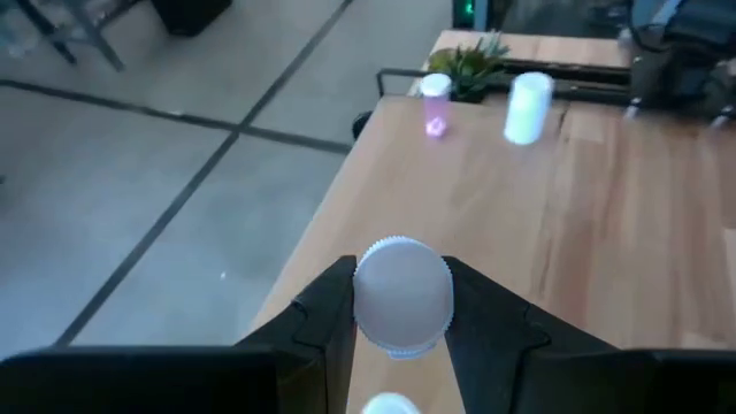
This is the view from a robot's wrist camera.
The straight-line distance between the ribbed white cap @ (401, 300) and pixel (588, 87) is 2.1 feet.
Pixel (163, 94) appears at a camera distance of 8.0 feet.
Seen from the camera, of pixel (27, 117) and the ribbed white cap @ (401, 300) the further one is pixel (27, 117).
